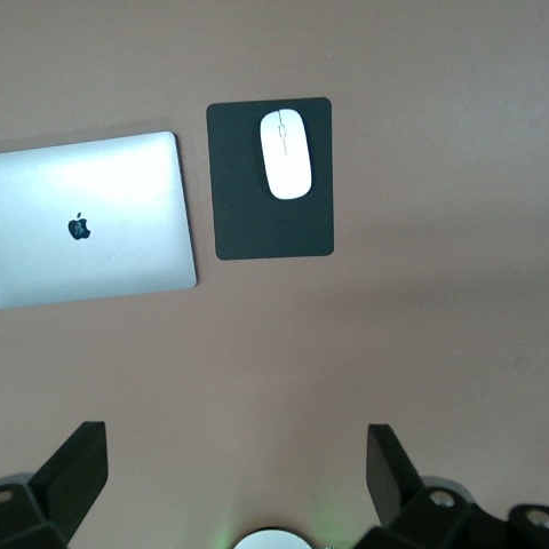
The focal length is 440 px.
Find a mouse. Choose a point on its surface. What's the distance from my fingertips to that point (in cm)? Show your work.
Where the fingertips would meet: pixel (236, 447), depth ≈ 16.4 cm
Mouse: pixel (285, 145), depth ≈ 57.0 cm
Ahead = object depth − fingertip depth = 57.0 − 16.4 = 40.6 cm
Right of the fingertips ≈ 3.7 cm
Down from the fingertips ≈ -23.4 cm
Straight-line distance = √(ahead² + right² + down²) = √(40.6² + 3.7² + (-23.4)²) = 47.0 cm
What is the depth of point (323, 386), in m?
0.661
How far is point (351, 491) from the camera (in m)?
0.698
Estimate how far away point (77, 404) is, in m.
0.675
